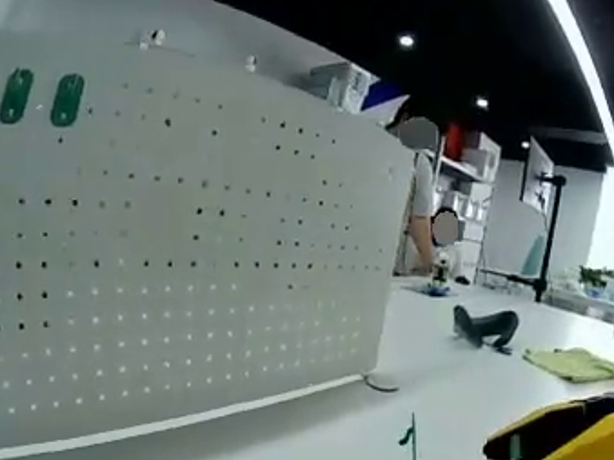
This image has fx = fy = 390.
[request] Is distance camera to the white pegboard mounting plate seen at (128, 226) smaller than 0.16 m? Reply YES or NO.
[reply] NO
[request] What's the distance to the yellow-green cloth seen at (573, 364) from the camera position?
[reply] Looking through the camera, the yellow-green cloth seen at (573, 364) is about 0.7 m away.
[request] Depth check: is the point at (571, 113) in front of the point at (231, 157) from the camera's point of view? Reply YES or NO.
[reply] NO
[request] What's the camera's distance to the point at (309, 80)?
[reply] Along the camera's viewing axis, the point at (309, 80) is 3.2 m out.
[request] Estimate the distance between the camera and the point at (393, 82).
[reply] The range from the camera to the point at (393, 82) is 4.1 m.
[request] Kindly provide the distance between the yellow-green cloth seen at (573, 364) and the white pegboard mounting plate seen at (128, 226).
[reply] The yellow-green cloth seen at (573, 364) and the white pegboard mounting plate seen at (128, 226) are 0.9 m apart.
